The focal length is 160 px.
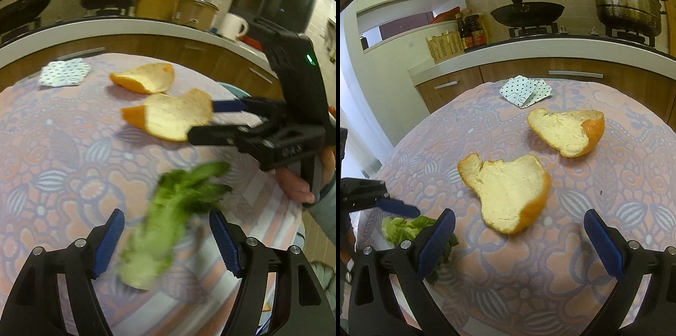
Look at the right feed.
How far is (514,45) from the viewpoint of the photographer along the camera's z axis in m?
0.329

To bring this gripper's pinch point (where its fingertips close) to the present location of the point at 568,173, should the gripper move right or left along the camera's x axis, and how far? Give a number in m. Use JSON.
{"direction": "right", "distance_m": 0.051}

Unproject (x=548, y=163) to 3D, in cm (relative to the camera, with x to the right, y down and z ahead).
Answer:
(4.5, -0.6, 17.2)

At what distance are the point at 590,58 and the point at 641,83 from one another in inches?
5.80

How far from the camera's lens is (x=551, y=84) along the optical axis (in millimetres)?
301

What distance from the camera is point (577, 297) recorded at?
0.267 ft

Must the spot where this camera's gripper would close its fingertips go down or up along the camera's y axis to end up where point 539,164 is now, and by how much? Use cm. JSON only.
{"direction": "up", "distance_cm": 4.0}

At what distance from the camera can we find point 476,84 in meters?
0.493

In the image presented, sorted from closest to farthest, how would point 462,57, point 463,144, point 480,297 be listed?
point 480,297
point 463,144
point 462,57

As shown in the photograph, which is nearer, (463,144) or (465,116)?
(463,144)

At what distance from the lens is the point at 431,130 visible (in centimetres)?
29.5

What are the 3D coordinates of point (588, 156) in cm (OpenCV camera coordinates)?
(9.0, -1.3, 16.3)

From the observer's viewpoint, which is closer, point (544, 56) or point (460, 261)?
point (460, 261)

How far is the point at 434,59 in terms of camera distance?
2.019 ft

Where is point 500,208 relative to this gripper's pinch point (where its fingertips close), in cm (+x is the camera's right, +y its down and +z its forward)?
(-1.9, 0.0, 1.1)

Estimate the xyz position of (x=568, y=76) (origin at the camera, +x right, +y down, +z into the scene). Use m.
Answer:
(0.152, -0.242, 0.344)

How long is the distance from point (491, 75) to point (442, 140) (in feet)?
1.028

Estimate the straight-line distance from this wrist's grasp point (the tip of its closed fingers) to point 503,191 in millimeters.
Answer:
30

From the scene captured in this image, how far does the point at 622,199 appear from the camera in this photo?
120 mm

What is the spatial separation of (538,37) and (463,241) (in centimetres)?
53.8

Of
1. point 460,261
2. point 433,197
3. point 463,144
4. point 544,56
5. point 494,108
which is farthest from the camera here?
point 544,56

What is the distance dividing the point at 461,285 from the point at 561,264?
0.088m

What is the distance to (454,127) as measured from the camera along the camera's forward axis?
27.5 centimetres

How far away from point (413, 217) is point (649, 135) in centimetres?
33.6

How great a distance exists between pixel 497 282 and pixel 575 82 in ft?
1.216

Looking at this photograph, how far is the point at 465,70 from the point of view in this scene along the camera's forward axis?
1.503ft

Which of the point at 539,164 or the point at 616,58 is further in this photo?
the point at 616,58
